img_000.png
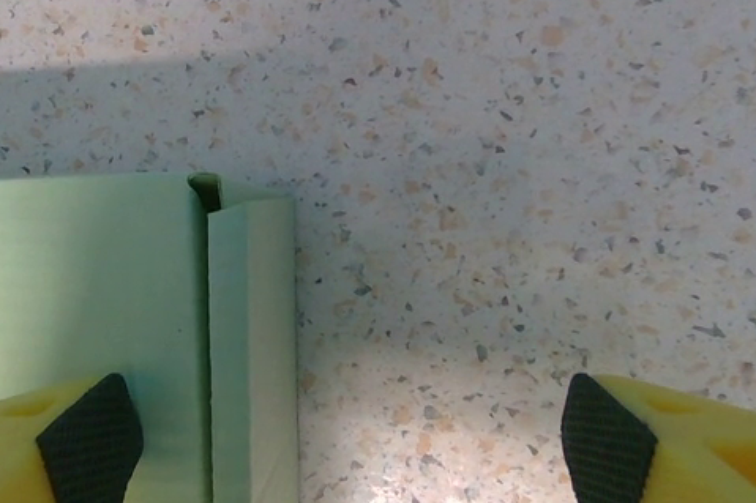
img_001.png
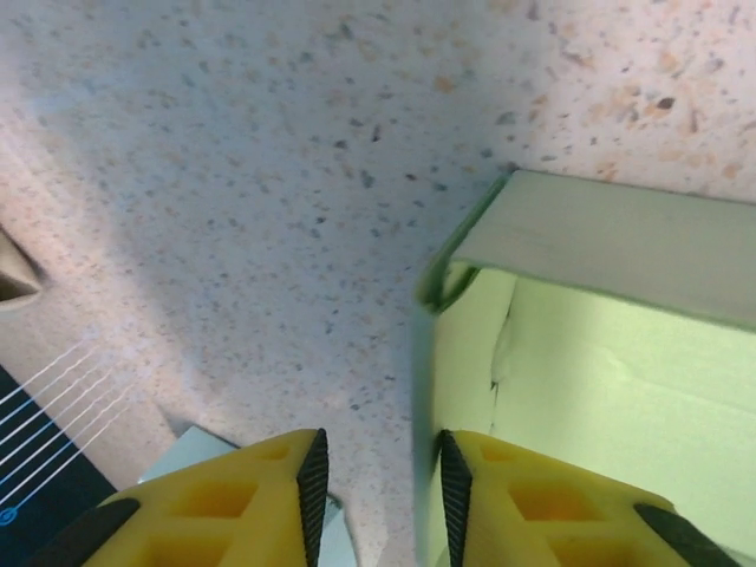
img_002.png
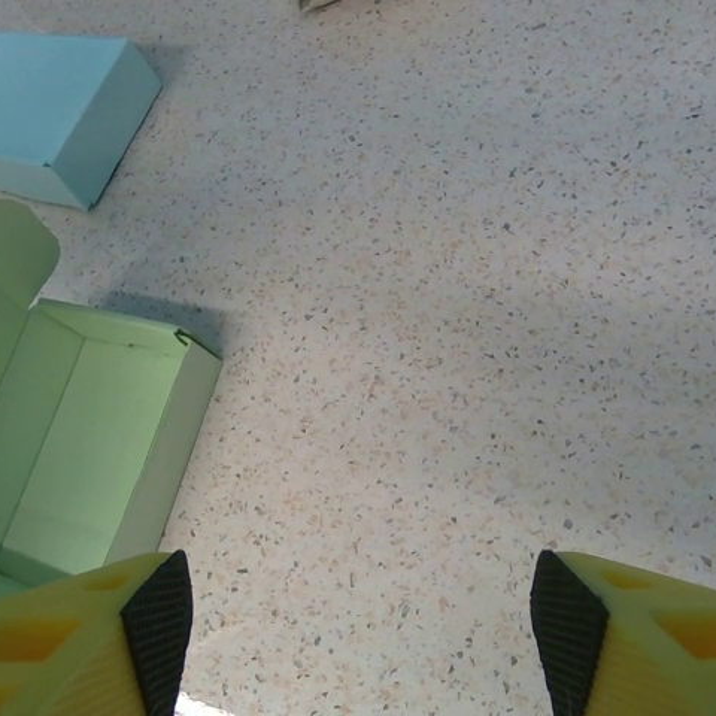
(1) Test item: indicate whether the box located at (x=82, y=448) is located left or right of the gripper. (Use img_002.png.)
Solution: left
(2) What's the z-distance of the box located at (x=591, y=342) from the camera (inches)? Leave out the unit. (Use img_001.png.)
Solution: 4.2
